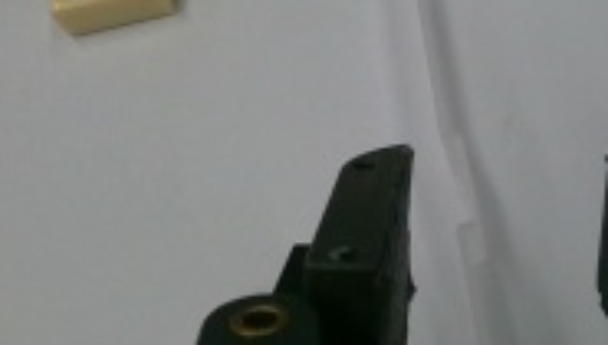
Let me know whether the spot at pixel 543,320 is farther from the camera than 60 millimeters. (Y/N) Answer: Y.
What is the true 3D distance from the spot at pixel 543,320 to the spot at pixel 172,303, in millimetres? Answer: 86
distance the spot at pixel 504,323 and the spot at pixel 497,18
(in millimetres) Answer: 86
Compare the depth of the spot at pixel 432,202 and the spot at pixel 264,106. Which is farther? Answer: spot at pixel 264,106
